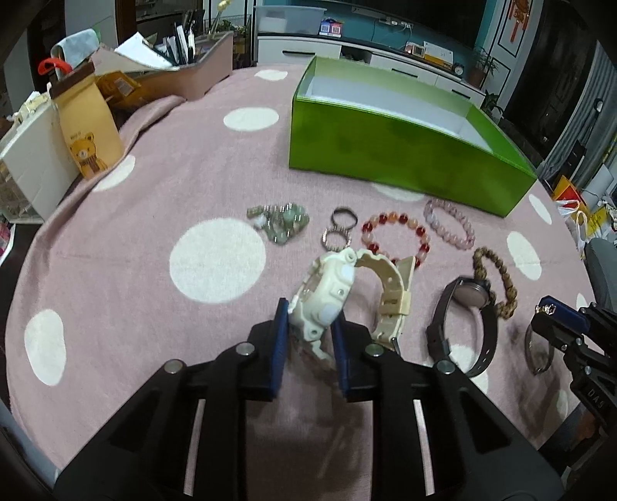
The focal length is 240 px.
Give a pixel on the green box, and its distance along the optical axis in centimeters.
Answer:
[386, 154], 18.9 centimeters

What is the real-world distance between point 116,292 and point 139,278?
0.024m

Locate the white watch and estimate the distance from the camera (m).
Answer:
(328, 297), 0.094 m

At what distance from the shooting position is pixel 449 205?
0.213 m

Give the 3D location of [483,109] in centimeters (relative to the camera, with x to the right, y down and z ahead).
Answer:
(181.8, -140.0, 165.6)

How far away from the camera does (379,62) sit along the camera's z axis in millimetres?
1344

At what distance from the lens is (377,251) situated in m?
0.175

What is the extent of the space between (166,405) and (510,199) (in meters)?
0.330

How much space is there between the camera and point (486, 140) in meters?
0.255

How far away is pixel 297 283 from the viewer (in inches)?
6.11

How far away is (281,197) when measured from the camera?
0.196m

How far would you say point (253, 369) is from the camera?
71mm

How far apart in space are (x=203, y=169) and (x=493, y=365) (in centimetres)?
31.4

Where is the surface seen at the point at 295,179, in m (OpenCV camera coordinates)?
(-0.012, -0.058, 0.210)

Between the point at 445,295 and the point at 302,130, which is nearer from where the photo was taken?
the point at 445,295

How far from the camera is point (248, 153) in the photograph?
0.742ft

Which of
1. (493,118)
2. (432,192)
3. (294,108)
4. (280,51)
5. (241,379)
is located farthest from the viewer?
(493,118)

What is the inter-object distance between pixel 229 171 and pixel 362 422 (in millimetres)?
228

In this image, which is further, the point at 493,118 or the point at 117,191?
the point at 493,118
